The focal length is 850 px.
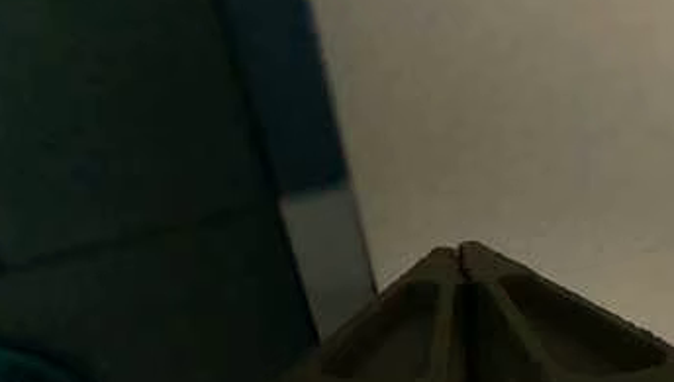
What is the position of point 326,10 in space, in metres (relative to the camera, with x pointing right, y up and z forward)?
(-0.002, 0.042, 0.194)

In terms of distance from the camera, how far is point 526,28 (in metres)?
0.201

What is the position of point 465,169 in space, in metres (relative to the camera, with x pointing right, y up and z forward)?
(0.034, 0.006, 0.220)

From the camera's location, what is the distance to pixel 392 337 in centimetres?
10.1

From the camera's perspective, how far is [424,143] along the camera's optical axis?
8.48 inches

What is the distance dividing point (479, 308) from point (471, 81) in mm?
103

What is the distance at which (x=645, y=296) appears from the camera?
0.824 ft

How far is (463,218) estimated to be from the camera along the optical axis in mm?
229

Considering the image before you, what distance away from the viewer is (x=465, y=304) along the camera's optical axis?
11.9 centimetres

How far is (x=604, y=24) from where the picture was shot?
202 millimetres

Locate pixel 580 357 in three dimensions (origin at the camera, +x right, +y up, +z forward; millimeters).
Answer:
(27, -18, 94)

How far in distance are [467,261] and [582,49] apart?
0.328 ft

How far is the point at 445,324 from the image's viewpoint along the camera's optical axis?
0.105 m

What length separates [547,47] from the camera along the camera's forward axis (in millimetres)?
204
